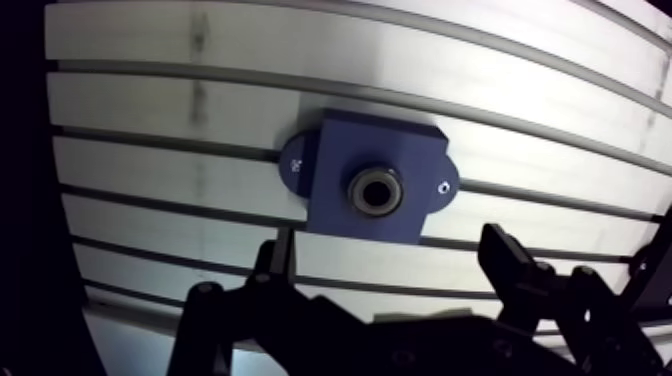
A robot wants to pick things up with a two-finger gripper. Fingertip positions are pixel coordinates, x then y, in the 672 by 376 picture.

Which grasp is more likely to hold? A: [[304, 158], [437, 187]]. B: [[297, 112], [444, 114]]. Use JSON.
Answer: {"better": "A", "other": "slips"}

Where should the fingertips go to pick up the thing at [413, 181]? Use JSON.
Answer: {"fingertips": [[301, 164], [437, 185]]}

